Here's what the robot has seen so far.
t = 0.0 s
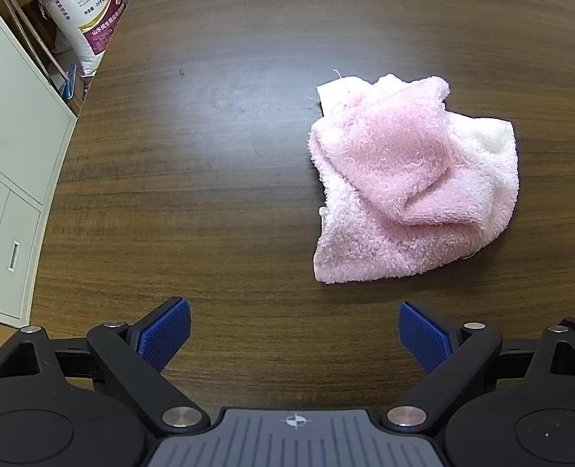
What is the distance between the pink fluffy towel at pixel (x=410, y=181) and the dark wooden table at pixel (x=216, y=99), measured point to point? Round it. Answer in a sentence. The dark wooden table at pixel (x=216, y=99) lies at a distance from the pink fluffy towel at pixel (x=410, y=181) of about 9 inches.
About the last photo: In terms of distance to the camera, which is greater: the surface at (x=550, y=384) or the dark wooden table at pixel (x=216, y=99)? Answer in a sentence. Ranking the surface at (x=550, y=384) and the dark wooden table at pixel (x=216, y=99) by depth, the farther comes out as the dark wooden table at pixel (x=216, y=99).
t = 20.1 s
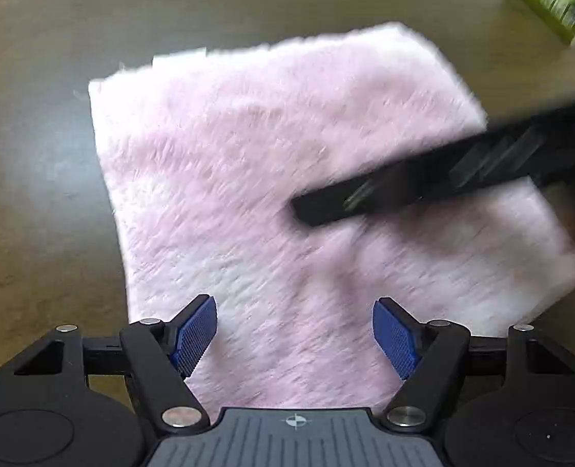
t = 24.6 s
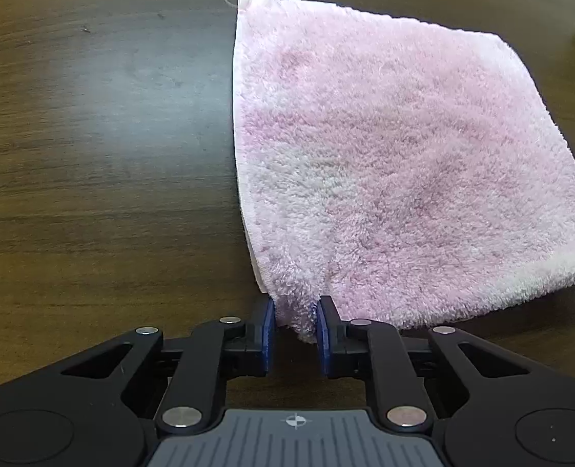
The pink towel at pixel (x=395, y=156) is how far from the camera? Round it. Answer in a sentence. The distance between the camera and the pink towel at pixel (x=395, y=156) comes out to 8 inches.
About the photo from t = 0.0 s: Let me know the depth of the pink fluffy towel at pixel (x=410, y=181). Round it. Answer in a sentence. The estimated depth of the pink fluffy towel at pixel (x=410, y=181) from the camera is 11 inches.
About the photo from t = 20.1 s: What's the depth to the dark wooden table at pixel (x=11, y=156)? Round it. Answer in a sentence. From the look of it, the dark wooden table at pixel (x=11, y=156) is 8 inches from the camera.
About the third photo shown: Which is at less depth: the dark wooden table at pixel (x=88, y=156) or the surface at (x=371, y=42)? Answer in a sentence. Out of the dark wooden table at pixel (x=88, y=156) and the surface at (x=371, y=42), closest to the camera is the dark wooden table at pixel (x=88, y=156).
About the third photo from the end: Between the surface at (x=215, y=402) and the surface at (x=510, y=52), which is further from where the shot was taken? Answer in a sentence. Checking the surface at (x=510, y=52) against the surface at (x=215, y=402), the farther from the camera turns out to be the surface at (x=510, y=52).
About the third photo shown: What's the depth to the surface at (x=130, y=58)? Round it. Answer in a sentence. The z-distance from the camera to the surface at (x=130, y=58) is 9 inches.
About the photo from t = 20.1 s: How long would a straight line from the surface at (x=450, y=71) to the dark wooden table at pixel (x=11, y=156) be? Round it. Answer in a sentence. The real-world distance between the surface at (x=450, y=71) and the dark wooden table at pixel (x=11, y=156) is approximately 13 inches.
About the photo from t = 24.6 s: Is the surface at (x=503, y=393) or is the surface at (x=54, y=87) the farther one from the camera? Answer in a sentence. Of the pair the surface at (x=503, y=393) and the surface at (x=54, y=87), the one farther out is the surface at (x=54, y=87).
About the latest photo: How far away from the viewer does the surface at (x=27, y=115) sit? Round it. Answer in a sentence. The distance from the camera to the surface at (x=27, y=115) is 8 inches.
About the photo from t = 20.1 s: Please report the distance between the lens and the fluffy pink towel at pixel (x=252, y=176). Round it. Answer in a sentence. In camera coordinates, the fluffy pink towel at pixel (x=252, y=176) has a depth of 8 inches.
